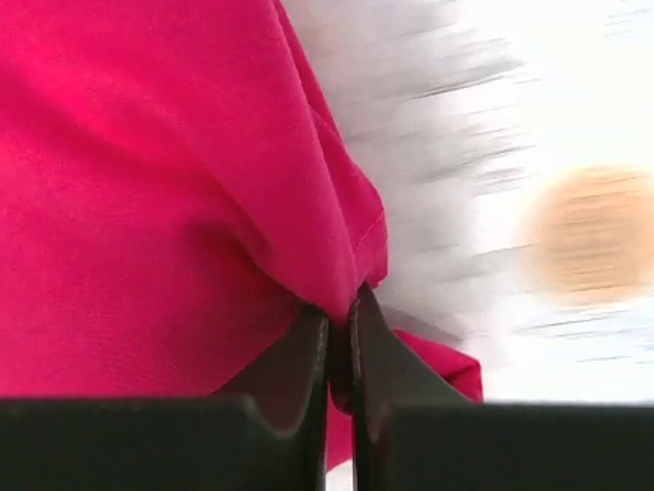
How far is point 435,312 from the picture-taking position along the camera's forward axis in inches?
6.36

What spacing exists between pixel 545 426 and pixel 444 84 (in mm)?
119

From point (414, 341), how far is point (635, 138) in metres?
0.077

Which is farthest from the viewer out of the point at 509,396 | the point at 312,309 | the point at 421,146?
the point at 509,396

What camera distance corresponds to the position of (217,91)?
0.130 metres

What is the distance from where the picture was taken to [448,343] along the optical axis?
165mm

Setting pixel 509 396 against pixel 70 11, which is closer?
pixel 70 11

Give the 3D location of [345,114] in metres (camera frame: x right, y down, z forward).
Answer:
(0.005, -0.032, 0.144)

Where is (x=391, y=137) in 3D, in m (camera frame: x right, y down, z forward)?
(0.016, -0.027, 0.145)

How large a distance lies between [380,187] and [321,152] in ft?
0.082

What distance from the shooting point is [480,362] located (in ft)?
0.547

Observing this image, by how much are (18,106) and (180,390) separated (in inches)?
3.24

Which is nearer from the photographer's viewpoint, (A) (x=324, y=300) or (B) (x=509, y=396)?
(A) (x=324, y=300)

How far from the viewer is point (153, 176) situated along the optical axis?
0.468 feet

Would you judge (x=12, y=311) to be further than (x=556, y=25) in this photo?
Yes

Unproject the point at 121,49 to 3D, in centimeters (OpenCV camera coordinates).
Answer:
(-4.5, -4.3, 13.1)

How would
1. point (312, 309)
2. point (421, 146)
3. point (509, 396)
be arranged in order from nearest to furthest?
point (312, 309)
point (421, 146)
point (509, 396)

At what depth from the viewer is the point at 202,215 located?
14.5cm

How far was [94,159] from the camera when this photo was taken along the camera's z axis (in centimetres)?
14.2

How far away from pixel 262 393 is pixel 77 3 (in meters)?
0.097

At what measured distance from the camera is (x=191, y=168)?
5.55 inches

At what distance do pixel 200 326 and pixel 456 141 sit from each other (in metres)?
0.081

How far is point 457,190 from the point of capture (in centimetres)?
15.0
